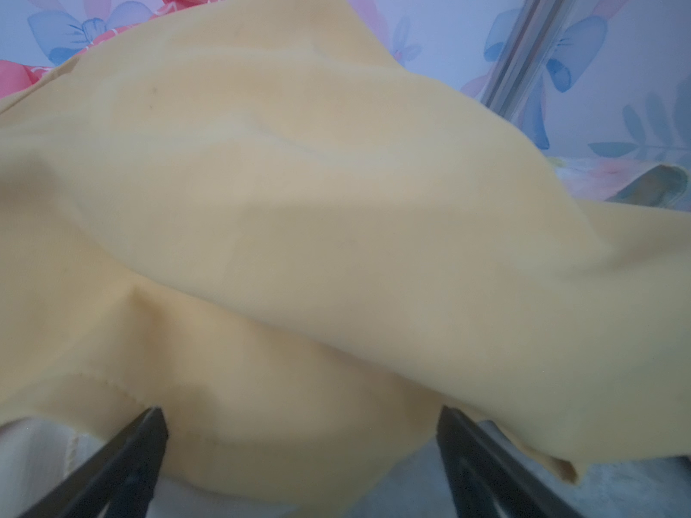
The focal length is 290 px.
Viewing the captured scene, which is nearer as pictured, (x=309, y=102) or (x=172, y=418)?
(x=172, y=418)

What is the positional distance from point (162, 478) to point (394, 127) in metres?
0.155

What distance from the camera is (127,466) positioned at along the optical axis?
61 millimetres

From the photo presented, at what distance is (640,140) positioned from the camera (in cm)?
29.6

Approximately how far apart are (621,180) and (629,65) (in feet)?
0.533

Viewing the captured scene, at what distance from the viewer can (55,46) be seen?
0.290 m

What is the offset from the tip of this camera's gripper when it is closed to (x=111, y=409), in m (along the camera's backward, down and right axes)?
(0.013, -0.006, -0.057)

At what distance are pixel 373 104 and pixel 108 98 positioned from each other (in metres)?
0.124

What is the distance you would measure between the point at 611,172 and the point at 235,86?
24.8cm

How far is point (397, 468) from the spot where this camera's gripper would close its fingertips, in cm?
8.9

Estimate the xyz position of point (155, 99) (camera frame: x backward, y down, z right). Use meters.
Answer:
(-0.120, -0.068, -0.086)

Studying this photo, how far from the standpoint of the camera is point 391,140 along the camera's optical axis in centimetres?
13.4

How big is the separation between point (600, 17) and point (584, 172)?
20.6cm

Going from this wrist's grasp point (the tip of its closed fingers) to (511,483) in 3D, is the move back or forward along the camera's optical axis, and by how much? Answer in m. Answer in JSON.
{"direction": "back", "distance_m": 0.018}

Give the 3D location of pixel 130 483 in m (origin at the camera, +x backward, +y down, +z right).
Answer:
(-0.061, 0.049, -0.050)

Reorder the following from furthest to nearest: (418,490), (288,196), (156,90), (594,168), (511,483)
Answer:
(594,168) → (418,490) → (156,90) → (288,196) → (511,483)

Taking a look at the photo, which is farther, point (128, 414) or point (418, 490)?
point (418, 490)

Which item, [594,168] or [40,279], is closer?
[40,279]

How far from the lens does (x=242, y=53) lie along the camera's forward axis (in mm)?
129

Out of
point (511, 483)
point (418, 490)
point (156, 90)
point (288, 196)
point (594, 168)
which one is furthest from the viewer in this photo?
point (594, 168)

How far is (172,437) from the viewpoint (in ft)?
0.294

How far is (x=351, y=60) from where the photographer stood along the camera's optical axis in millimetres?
146

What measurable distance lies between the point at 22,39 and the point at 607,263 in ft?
1.800

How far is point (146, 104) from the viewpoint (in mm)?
119

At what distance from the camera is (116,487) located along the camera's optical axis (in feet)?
0.185

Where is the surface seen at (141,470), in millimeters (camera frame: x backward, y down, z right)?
(-65, 49, -51)

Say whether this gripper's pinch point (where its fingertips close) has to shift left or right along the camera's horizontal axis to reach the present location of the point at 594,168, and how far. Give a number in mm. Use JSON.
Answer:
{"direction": "right", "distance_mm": 187}
